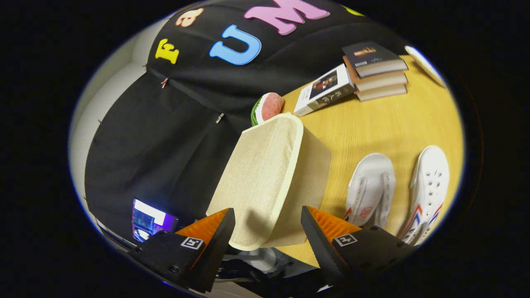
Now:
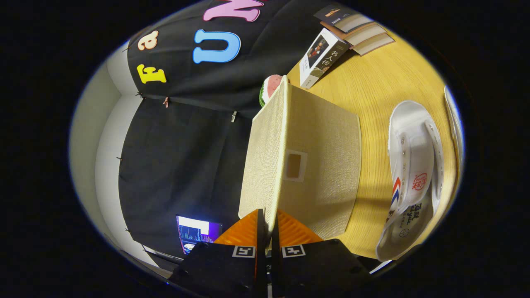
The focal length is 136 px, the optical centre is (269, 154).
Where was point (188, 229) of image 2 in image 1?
[142, 215]
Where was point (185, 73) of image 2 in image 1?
[195, 61]
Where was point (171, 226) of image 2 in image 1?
[126, 207]
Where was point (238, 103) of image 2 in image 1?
[228, 107]
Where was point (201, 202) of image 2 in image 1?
[160, 191]
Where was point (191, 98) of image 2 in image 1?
[187, 87]
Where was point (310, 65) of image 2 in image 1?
[311, 97]
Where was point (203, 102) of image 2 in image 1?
[197, 95]
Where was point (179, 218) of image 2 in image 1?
[136, 201]
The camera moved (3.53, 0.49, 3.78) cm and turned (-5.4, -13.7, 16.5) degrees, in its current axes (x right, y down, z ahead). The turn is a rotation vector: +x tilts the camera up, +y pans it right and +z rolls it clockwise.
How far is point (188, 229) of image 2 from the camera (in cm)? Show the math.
In image 1: (142, 215)
Lens distortion: too large to triangulate
Depth: about 67.1 cm
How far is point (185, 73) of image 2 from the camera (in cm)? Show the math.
In image 1: (195, 61)
Lens distortion: too large to triangulate
Depth: about 70.4 cm
